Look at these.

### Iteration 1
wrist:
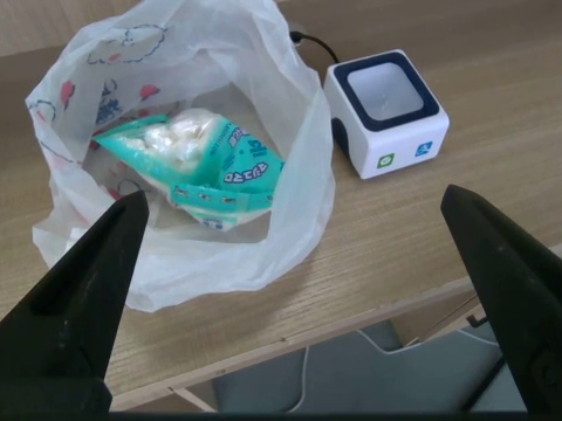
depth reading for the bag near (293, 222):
27.8 cm
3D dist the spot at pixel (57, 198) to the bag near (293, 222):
19.2 cm
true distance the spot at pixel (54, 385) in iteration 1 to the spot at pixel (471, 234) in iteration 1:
10.5 cm
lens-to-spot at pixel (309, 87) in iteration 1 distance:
34.5 cm

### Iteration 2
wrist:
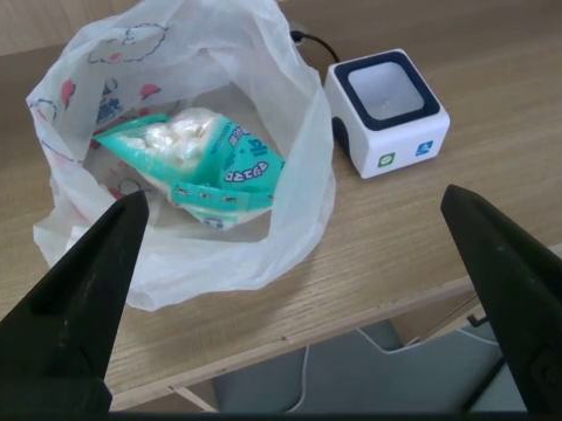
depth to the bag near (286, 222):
27.4 cm
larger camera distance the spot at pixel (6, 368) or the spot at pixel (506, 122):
The spot at pixel (506, 122)
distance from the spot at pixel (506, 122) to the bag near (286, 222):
34.3 cm

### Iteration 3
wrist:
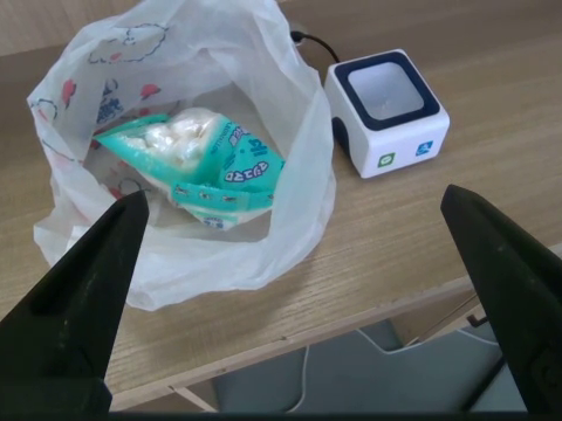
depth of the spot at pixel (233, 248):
25.2 cm
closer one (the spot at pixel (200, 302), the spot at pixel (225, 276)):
The spot at pixel (225, 276)
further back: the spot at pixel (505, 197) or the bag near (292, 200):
The spot at pixel (505, 197)
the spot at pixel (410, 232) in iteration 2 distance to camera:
37.4 cm
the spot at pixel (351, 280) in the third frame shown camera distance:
34.4 cm

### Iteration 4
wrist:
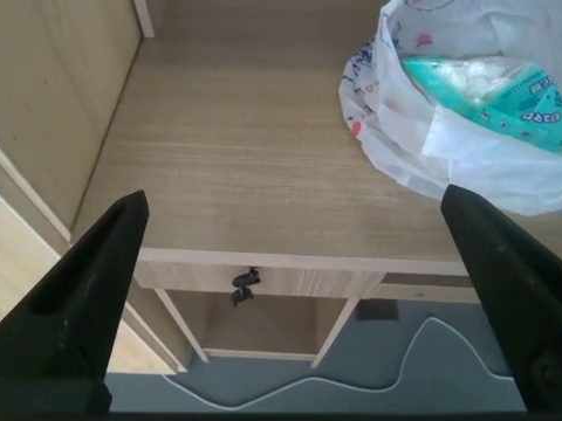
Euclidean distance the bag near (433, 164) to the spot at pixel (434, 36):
26.2 cm

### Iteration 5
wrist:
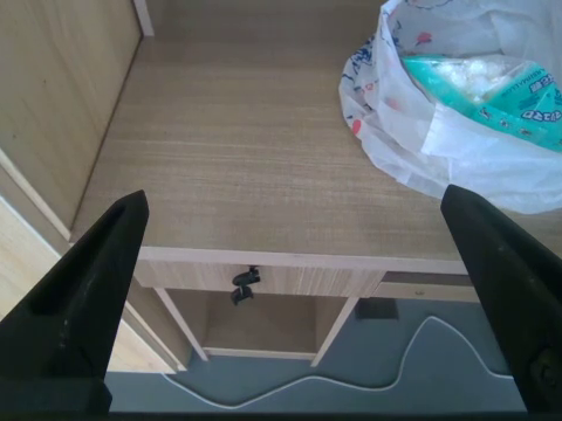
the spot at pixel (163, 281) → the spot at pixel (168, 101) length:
21.3 cm
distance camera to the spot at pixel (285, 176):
39.9 cm
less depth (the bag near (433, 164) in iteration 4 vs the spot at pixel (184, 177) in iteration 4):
The bag near (433, 164) in iteration 4
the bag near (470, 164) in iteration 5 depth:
31.7 cm
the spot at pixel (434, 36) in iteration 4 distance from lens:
50.9 cm
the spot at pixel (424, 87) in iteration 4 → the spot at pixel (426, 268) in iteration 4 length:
19.5 cm
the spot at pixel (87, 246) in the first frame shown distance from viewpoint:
9.1 cm
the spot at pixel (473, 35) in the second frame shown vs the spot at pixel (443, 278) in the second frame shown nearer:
The spot at pixel (443, 278) in the second frame shown
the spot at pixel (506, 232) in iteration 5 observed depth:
10.6 cm
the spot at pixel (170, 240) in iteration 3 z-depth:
25.1 cm
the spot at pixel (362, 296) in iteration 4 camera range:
45.8 cm
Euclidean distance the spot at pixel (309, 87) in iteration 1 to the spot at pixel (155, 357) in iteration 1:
26.4 cm
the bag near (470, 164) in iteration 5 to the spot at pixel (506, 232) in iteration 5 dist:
23.5 cm
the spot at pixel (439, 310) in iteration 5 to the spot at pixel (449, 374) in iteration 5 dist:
16.5 cm
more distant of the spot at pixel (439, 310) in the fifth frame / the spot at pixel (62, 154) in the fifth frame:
The spot at pixel (439, 310) in the fifth frame
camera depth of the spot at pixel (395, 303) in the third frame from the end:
33.9 cm
